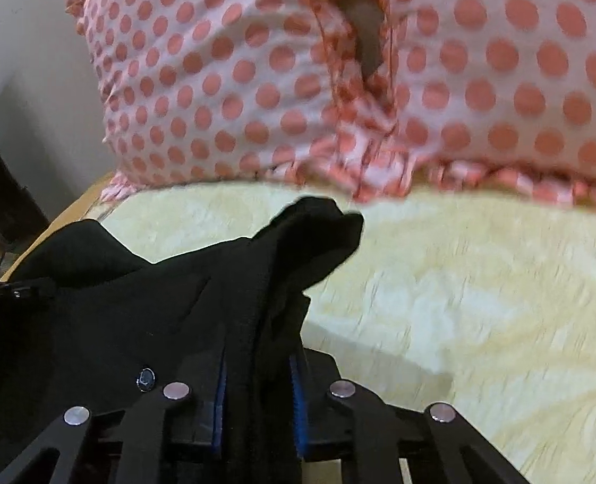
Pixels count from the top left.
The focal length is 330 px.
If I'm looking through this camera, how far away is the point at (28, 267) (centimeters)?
The point at (28, 267) sits about 22.7 cm away.
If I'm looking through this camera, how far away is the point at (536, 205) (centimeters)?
The point at (536, 205) sits about 23.0 cm away.
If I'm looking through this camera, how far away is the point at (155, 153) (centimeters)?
The point at (155, 153) sits about 43.8 cm away.
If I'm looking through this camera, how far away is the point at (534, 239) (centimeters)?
The point at (534, 239) sits about 20.7 cm away.
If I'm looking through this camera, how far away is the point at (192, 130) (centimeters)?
The point at (192, 130) sits about 39.0 cm away.
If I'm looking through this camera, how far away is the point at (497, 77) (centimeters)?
The point at (497, 77) sits about 21.0 cm away.
